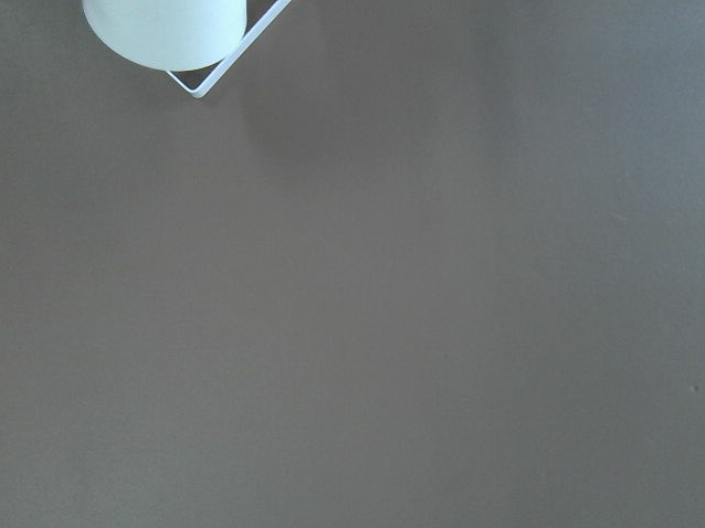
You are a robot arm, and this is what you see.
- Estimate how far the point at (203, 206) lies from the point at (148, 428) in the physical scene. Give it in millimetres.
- About 155 mm, straight-line.
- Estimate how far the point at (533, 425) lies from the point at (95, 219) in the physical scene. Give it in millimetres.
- About 331 mm, straight-line.
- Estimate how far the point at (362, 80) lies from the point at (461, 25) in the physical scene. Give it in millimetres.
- About 75 mm, straight-line.
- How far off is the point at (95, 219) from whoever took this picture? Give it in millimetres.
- I'd estimate 338 mm.
